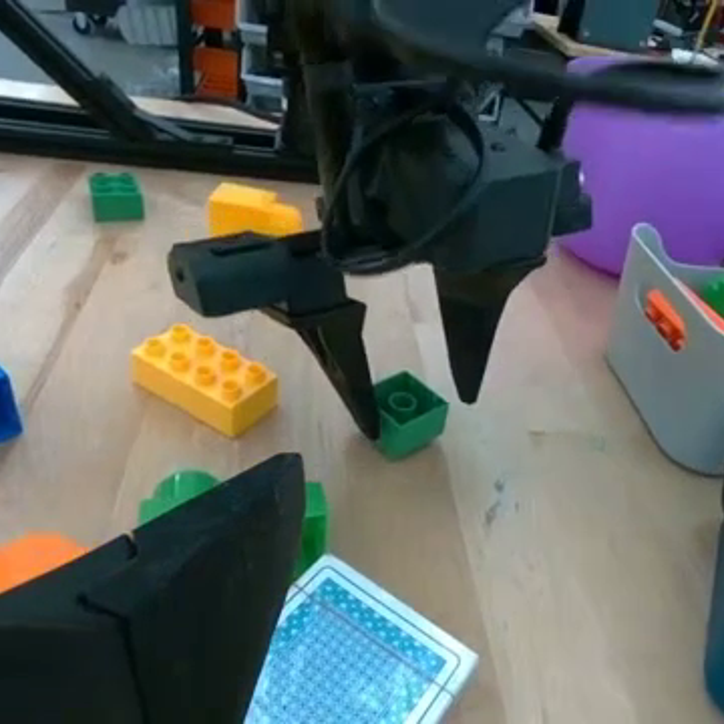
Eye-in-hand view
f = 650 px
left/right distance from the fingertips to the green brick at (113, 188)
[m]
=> 0.239 m left
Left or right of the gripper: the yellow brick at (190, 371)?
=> Left
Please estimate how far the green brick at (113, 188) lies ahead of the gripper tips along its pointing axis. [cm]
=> 35.7 cm
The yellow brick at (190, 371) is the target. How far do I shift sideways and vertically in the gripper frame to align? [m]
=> 0.131 m left / 0.053 m down
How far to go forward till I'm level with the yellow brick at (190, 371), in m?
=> 0.185 m
